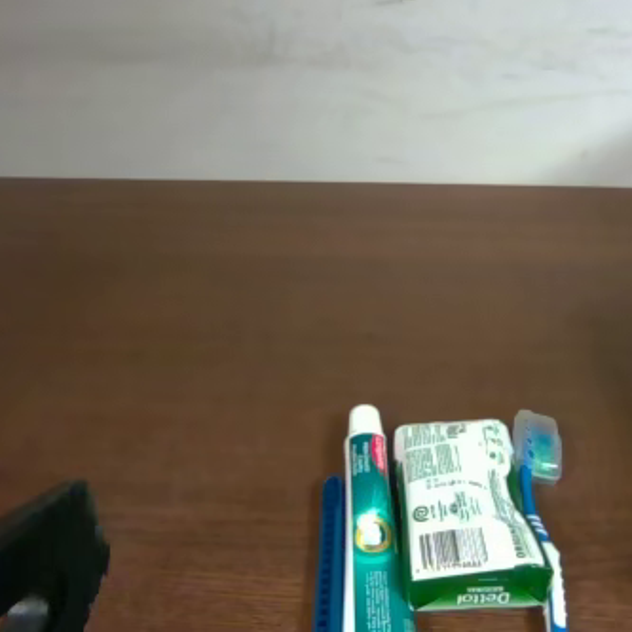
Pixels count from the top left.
[request] Hey, is the toothbrush at (536,429) within 0.1 m of your fingertips right now?
[reply] No
[request] Lateral offset, tool tip to the green packet at (475,566)?
[reply] Right by 0.028 m
[request] What side-to-side motion aligns the claw with the toothpaste tube at (371,479)?
[reply] Left by 0.014 m
[request] In the picture from the camera on the wrist, what's the up/down difference between the green packet at (475,566) and the gripper's direction line?
[reply] Down by 0.124 m
